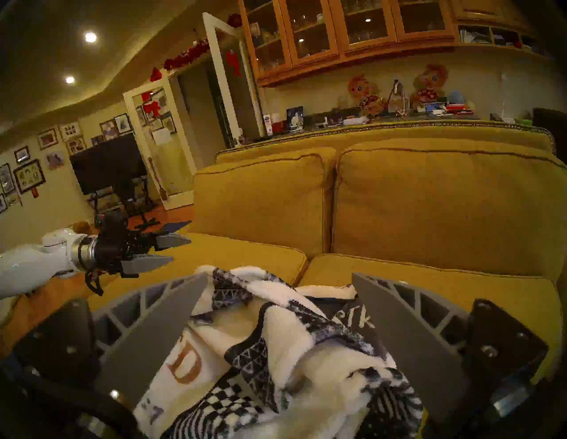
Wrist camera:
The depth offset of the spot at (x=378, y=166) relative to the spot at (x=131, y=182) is -316.9cm.
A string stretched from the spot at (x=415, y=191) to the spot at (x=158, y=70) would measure 402.9cm.
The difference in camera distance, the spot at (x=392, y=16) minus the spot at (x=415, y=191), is 72.1cm.
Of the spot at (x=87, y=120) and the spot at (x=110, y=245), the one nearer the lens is the spot at (x=110, y=245).
